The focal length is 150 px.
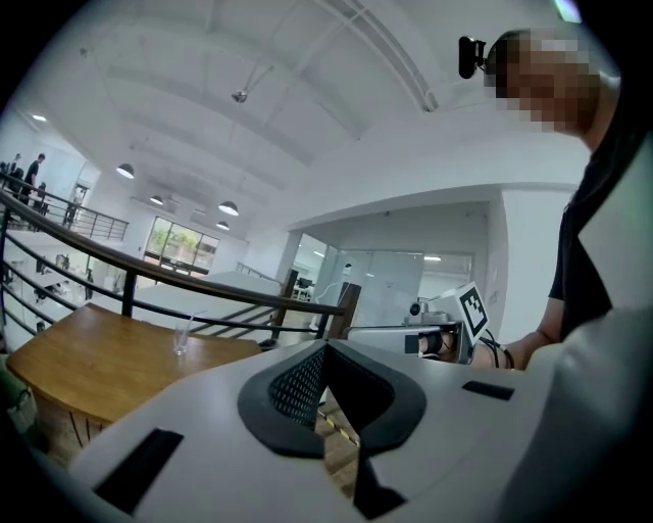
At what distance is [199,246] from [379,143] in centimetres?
827.7

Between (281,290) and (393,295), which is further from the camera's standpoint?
(393,295)

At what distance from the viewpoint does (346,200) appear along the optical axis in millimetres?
1937

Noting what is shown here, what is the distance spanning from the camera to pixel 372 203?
1.62 metres

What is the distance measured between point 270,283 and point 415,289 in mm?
2816

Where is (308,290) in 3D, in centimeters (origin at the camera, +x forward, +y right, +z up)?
(652.0, -73.5, -125.4)

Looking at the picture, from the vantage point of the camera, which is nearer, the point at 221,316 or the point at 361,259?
the point at 221,316

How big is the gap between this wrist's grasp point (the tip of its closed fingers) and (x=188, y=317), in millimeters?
1065

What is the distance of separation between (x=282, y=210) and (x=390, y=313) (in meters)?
3.55

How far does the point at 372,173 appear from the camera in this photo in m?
1.70

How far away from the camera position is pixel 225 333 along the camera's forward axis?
6.972 ft

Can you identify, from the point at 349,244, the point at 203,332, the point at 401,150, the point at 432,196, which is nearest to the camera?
the point at 432,196

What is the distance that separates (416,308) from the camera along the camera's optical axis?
0.20m

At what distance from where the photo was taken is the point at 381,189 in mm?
1533

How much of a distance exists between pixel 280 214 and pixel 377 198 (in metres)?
2.91

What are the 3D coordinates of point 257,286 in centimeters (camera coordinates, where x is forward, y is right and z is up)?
(250.2, -116.8, -43.1)

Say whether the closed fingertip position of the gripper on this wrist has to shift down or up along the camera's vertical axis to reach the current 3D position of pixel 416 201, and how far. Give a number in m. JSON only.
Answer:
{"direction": "up", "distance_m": 0.634}

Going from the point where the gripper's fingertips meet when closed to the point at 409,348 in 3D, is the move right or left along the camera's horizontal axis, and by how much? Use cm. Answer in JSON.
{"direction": "right", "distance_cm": 7.9}

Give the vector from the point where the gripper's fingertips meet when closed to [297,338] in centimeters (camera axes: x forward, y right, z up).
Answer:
(304.4, -63.0, -164.5)

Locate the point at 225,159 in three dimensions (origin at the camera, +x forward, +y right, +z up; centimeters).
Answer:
(357.1, -292.3, 298.4)

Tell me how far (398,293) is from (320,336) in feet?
7.70

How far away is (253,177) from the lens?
415.6 cm

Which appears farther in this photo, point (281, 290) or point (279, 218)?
point (279, 218)

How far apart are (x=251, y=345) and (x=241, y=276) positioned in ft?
5.72

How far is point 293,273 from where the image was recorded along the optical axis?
8.829 ft

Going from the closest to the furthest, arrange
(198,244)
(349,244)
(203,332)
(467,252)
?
(203,332)
(467,252)
(349,244)
(198,244)

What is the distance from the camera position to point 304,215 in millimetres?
2739
